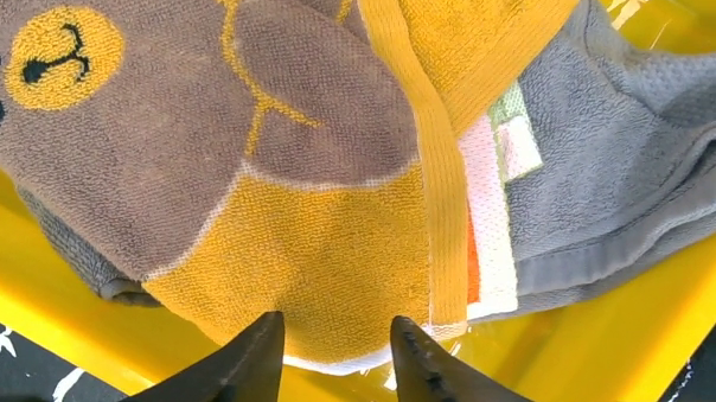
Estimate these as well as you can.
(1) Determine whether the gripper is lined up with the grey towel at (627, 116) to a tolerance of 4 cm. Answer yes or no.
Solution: No
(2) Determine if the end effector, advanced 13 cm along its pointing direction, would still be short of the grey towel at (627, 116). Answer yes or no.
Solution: No
